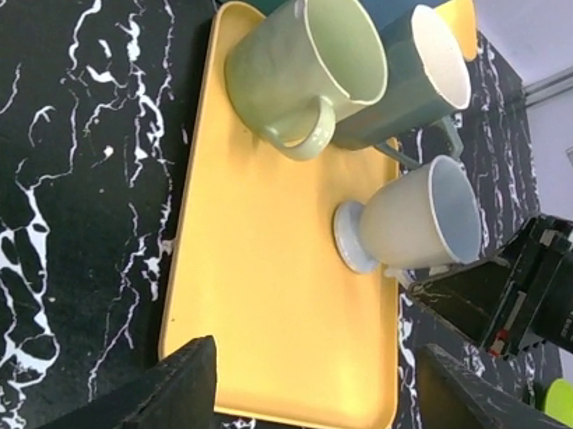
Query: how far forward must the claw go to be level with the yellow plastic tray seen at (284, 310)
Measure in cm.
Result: 16.0 centimetres.
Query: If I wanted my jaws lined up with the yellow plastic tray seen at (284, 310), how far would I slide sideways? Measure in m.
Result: 0.029 metres to the left.
